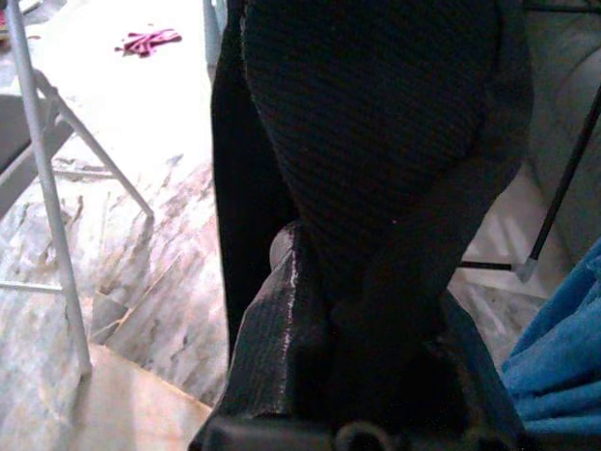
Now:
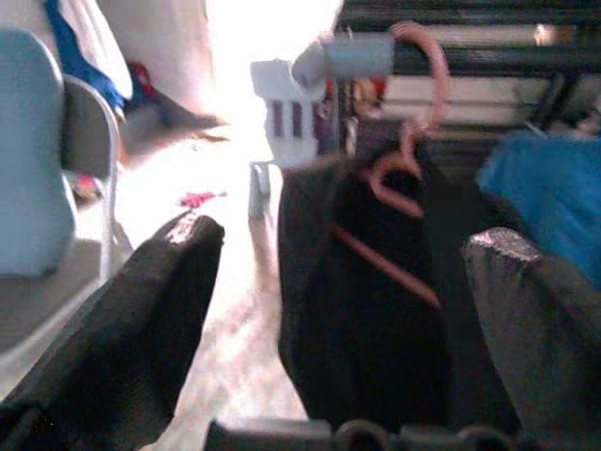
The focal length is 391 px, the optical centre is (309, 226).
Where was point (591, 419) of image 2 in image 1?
on the gripper
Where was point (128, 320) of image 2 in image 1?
on the gripper
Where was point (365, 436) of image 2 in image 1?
on the gripper
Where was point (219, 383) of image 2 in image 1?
[191, 247]
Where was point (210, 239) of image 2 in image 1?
on the gripper
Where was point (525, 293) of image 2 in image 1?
on the gripper
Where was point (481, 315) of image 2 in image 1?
on the gripper
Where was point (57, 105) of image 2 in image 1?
out of view
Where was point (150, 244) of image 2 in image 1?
on the gripper
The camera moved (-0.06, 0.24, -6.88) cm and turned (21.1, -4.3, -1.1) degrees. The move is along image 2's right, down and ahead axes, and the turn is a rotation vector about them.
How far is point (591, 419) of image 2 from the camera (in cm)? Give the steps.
Match in image 1: it moves with the camera, so can't triangulate
Depth by eye ~ 6.3 cm
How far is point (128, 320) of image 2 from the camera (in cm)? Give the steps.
Match in image 1: it moves with the camera, so can't triangulate
Depth by eye ~ 6.0 cm
